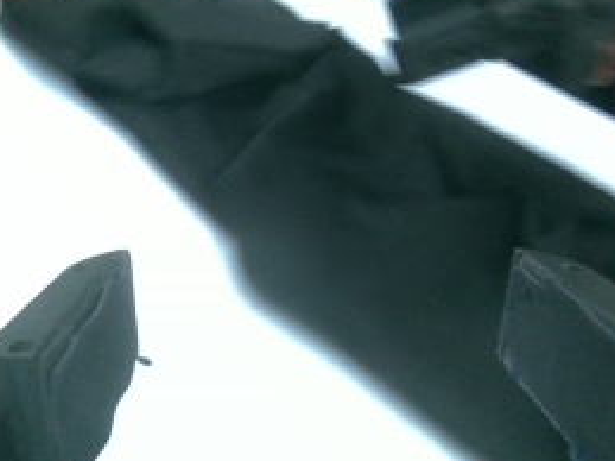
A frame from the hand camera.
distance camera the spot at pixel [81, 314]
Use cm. 7 cm
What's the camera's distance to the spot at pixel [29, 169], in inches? 9 in
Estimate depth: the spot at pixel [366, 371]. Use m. 0.20 m
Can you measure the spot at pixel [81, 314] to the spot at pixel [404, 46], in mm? 197 mm
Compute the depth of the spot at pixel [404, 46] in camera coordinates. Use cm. 23 cm
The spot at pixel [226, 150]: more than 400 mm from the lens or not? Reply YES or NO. NO
